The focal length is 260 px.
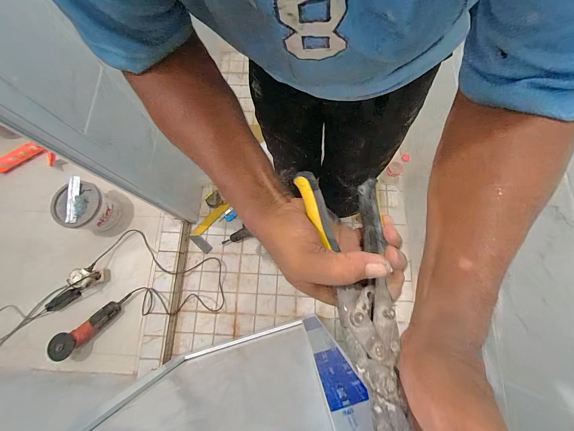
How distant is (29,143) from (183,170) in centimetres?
101.5

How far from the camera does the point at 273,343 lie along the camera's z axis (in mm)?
1017

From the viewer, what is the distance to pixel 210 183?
1252mm

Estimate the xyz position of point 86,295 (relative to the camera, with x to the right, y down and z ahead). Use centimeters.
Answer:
(-83.8, 33.6, 107.3)

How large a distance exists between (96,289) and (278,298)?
0.777 meters

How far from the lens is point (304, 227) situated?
21.8 centimetres

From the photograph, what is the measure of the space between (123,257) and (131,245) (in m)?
0.063

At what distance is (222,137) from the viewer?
0.887ft

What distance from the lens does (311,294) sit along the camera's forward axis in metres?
0.226

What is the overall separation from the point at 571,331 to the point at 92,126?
3.366 ft

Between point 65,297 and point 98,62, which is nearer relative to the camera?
point 98,62

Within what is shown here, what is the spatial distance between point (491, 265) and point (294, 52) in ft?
0.851

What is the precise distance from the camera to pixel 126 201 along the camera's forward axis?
1.225 meters

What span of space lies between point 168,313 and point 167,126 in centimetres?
97.5

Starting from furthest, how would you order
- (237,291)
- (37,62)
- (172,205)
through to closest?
(237,291)
(172,205)
(37,62)

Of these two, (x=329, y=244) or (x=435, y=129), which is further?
(x=435, y=129)

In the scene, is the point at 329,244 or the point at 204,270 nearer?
the point at 329,244

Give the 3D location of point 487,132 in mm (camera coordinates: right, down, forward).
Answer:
(171, -71, 218)

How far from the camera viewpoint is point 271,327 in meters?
1.050

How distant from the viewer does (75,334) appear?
39.53 inches

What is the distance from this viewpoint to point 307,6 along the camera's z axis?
20.2 cm

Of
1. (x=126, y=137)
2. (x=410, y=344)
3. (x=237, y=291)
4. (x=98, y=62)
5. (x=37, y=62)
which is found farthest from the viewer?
(x=237, y=291)

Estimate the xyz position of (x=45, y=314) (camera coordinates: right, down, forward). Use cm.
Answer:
(-102.0, 41.8, 108.1)
